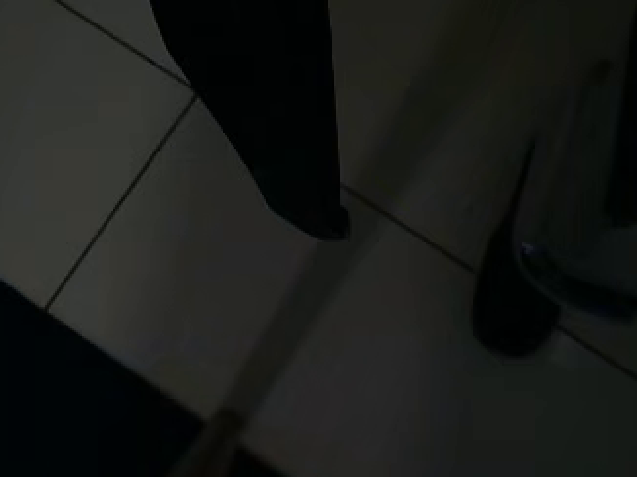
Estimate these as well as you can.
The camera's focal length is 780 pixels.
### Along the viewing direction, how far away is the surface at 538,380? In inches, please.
The estimated depth of the surface at 538,380 from the camera is 23.9 inches.

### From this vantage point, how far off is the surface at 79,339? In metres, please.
The surface at 79,339 sits 0.693 metres from the camera.

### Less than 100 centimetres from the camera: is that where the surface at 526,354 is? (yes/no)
yes

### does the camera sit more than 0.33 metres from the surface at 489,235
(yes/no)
yes

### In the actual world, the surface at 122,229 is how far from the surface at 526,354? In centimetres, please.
A string stretched from the surface at 122,229 to the surface at 526,354 would measure 36.4 centimetres.

